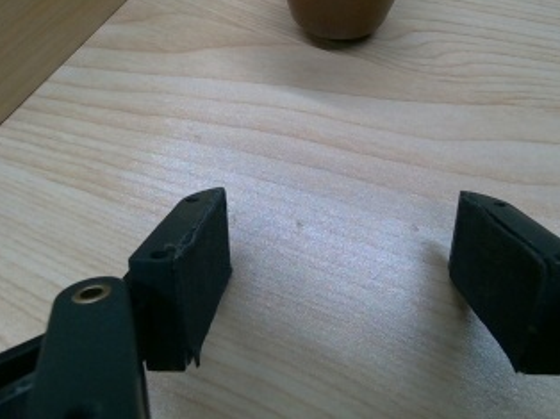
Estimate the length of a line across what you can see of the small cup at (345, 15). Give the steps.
Physical size ≈ 3.4 cm
Opposite edges: (293, 15), (386, 15)
Size in pixels = 386 - 293 = 93 px
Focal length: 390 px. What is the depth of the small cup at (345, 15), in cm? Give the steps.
Depth = focal length · physical size / size in pixels = 390 · 3.4 / 93 = 14.3 cm
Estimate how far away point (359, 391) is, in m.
0.092
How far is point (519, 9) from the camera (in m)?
0.162
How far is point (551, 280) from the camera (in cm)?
6.1
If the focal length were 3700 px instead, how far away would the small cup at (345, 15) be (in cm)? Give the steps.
Depth = focal length · physical size / size in pixels = 3700 · 3.4 / 93 = 135.3 cm
